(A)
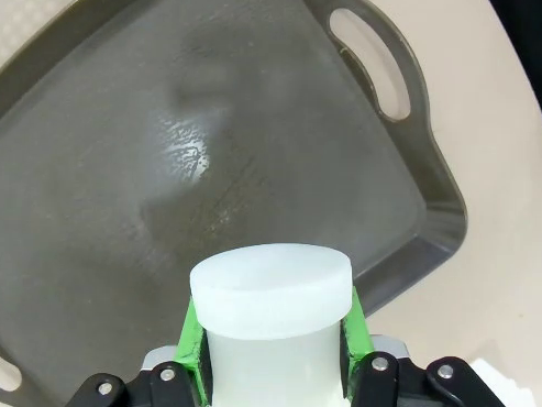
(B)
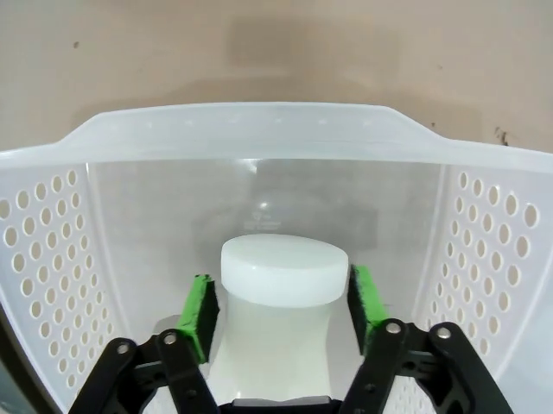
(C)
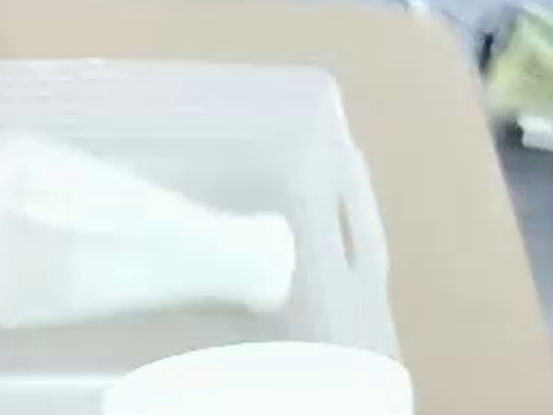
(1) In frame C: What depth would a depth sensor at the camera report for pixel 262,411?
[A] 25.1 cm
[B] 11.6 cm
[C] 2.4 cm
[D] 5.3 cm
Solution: [B]
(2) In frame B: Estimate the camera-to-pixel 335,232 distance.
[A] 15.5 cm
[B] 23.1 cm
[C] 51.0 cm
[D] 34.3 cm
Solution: [A]
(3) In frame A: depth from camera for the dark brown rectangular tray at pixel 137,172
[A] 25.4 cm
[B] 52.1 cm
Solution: [A]
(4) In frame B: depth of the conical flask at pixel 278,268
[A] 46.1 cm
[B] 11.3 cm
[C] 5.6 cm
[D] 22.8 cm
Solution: [B]
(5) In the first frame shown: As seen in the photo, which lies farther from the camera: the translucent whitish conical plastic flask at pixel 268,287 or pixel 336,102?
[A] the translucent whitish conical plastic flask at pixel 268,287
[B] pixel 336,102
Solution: [B]
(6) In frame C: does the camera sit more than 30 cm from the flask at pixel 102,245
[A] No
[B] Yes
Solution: [B]
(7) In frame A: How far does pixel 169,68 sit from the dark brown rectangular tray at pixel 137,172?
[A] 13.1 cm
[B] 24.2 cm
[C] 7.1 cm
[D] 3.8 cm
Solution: [C]
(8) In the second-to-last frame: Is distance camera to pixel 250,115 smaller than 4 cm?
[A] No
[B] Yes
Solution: [A]
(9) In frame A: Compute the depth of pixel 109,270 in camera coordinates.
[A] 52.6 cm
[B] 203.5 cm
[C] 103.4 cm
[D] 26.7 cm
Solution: [D]
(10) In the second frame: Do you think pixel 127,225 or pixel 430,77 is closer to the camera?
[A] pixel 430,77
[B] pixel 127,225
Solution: [A]
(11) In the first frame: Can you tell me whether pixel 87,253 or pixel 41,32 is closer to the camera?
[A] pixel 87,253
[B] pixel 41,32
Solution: [B]
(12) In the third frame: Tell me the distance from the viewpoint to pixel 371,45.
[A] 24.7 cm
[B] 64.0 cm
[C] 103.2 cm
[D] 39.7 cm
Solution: [B]
